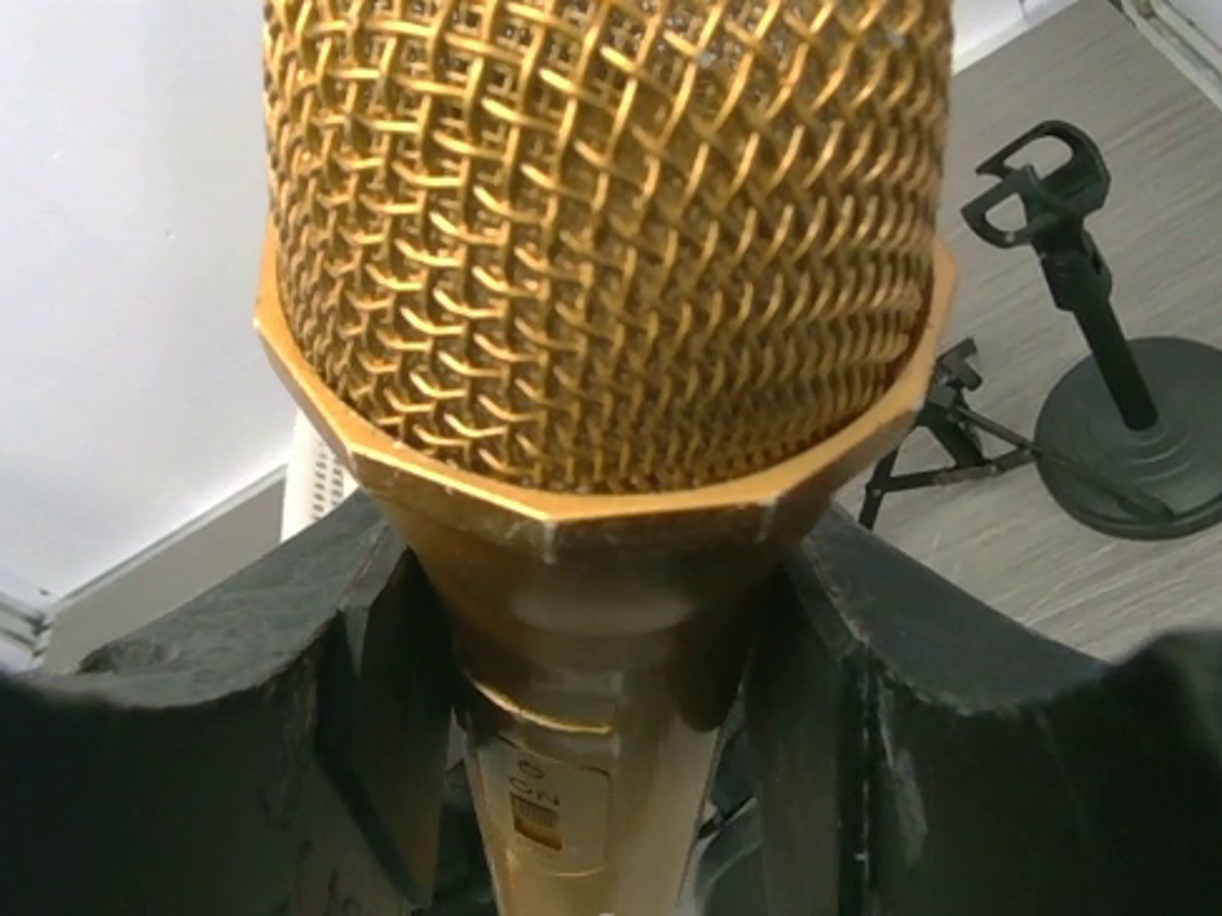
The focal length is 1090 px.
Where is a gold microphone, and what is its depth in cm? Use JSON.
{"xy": [608, 284], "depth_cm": 6.9}
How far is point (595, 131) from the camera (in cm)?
6.4
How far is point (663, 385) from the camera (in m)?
0.07
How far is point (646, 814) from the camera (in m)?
0.12
